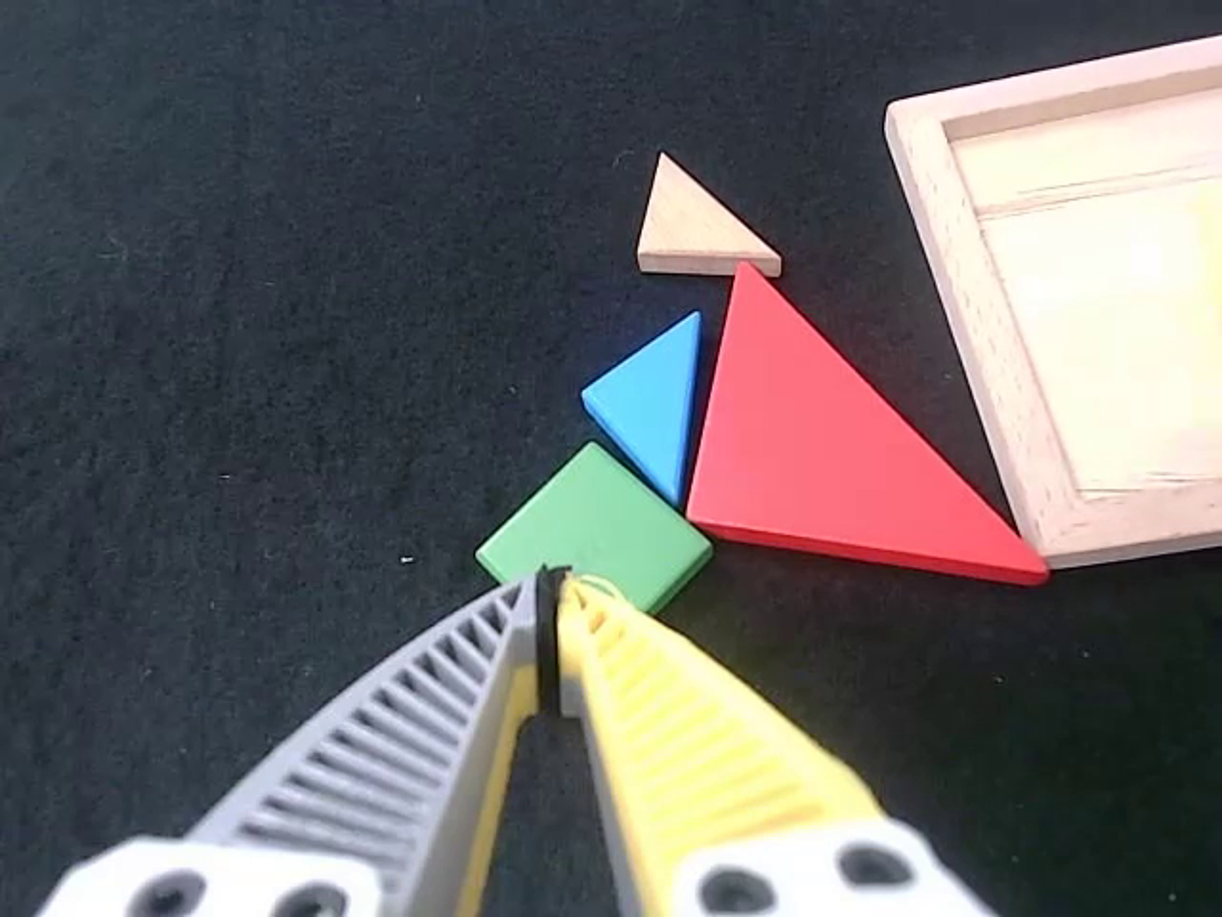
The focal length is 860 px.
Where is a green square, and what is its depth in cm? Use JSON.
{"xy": [594, 530], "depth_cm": 17.0}
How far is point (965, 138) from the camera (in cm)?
20.0
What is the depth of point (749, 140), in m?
0.21
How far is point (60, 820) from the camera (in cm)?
17.6
